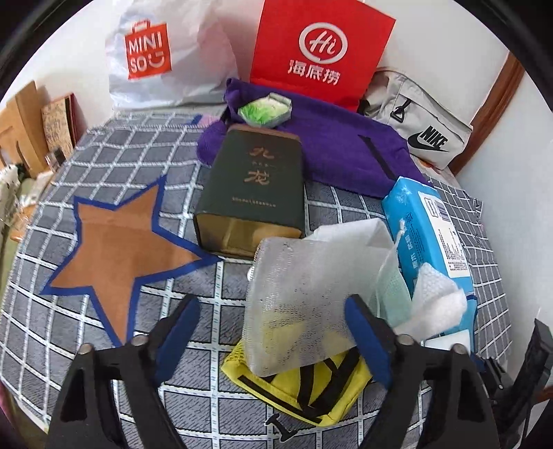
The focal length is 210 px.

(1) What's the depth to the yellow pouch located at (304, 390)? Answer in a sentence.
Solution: I'd say 12.3 cm.
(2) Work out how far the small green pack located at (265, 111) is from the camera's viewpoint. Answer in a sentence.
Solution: That's 27.5 cm.
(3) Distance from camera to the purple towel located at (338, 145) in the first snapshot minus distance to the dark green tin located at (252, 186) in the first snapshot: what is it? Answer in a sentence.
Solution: It's 16.5 cm deeper.
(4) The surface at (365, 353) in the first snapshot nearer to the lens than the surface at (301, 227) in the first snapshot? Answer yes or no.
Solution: yes
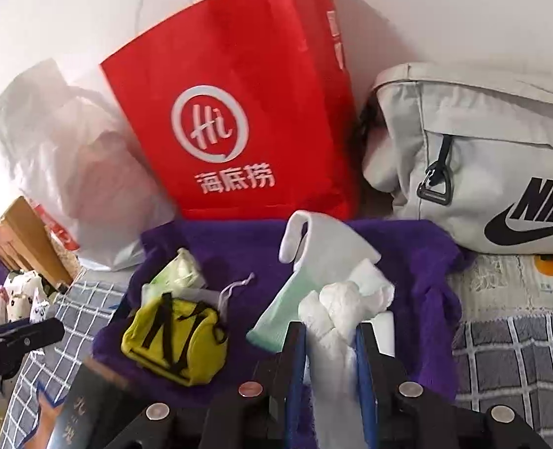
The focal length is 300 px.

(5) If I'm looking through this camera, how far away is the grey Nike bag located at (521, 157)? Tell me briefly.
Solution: 18.1 cm, roughly.
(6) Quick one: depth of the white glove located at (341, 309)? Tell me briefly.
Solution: 11.5 cm from the camera.
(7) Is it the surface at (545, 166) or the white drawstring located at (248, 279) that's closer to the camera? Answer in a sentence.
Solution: It's the surface at (545, 166).
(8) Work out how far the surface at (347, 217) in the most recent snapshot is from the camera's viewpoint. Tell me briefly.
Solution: 31.1 cm.
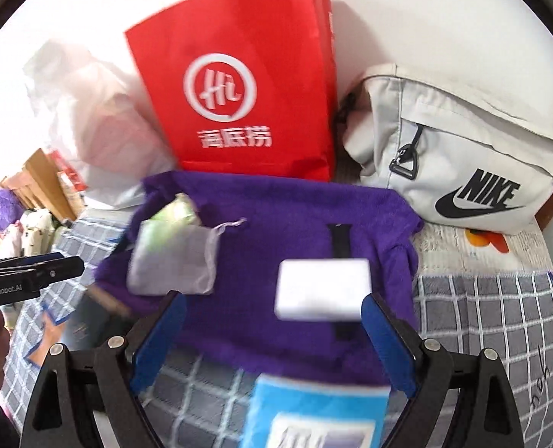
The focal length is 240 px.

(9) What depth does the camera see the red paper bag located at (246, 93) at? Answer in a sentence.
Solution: The depth is 21.9 cm.
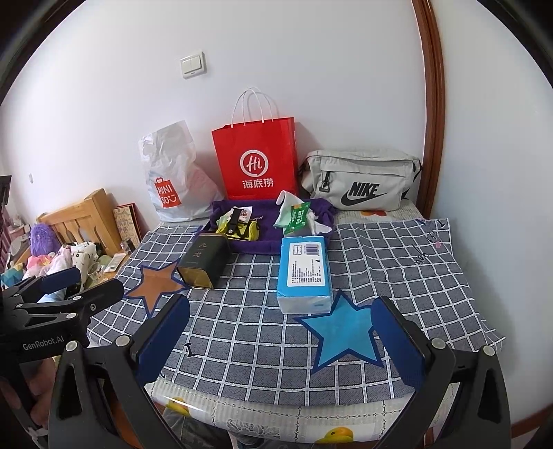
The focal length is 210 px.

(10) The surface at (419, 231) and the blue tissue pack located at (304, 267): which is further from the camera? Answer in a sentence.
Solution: The surface at (419, 231), it's more distant.
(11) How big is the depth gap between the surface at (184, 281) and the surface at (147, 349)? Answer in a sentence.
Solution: The surface at (184, 281) sits 37.6 cm further back.
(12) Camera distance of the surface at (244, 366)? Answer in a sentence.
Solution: The surface at (244, 366) sits about 29.1 cm away.
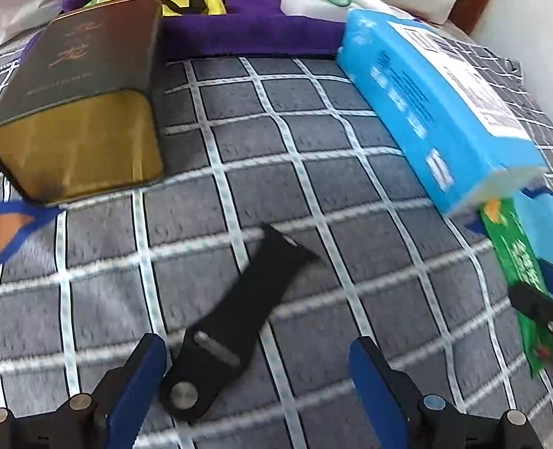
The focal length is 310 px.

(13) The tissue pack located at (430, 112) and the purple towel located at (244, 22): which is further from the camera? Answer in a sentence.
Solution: The purple towel is the farther one.
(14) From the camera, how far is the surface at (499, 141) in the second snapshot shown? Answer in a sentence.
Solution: It's 18.8 cm away.
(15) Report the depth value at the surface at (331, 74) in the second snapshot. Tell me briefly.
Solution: Roughly 25.3 cm from the viewpoint.
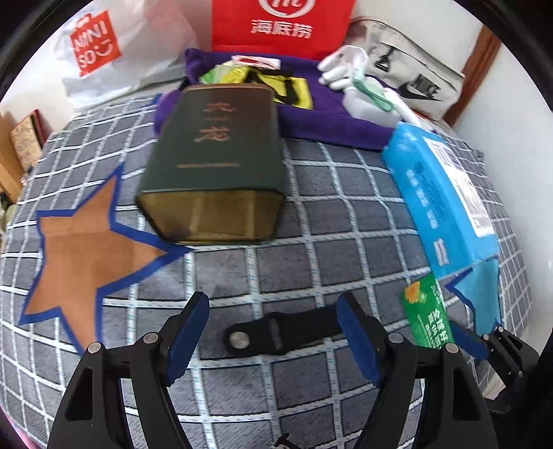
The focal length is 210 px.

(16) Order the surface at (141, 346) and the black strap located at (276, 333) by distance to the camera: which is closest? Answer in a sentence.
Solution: That's the surface at (141, 346).
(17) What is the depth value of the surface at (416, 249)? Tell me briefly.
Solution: Somewhere near 16.7 cm.
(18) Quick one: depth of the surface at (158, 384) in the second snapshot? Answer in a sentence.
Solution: The surface at (158, 384) in the second snapshot sits about 23.0 cm away.
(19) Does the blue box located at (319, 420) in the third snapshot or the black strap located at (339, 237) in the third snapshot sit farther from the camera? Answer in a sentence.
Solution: The black strap is farther.
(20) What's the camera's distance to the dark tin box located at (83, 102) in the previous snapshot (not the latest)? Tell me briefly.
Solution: Depth: 9.2 cm.
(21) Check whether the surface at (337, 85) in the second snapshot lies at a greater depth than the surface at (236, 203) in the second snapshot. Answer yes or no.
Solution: no
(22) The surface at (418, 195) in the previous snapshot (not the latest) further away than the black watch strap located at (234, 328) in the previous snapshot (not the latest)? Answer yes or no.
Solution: yes
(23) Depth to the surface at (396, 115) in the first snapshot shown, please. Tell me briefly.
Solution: Approximately 34.2 cm.
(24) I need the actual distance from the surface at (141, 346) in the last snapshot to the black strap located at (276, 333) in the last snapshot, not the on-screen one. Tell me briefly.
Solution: Close to 8.2 cm.
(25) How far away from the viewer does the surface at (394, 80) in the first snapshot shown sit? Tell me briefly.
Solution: Somewhere near 29.2 cm.
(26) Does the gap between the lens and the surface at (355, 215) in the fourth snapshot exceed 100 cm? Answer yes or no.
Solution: no
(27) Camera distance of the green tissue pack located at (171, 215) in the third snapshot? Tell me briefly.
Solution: Roughly 27.3 cm.
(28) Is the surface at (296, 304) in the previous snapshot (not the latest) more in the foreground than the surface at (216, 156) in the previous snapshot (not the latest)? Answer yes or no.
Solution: yes
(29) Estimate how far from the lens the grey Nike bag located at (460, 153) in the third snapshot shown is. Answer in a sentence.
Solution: It's about 18.4 cm away.
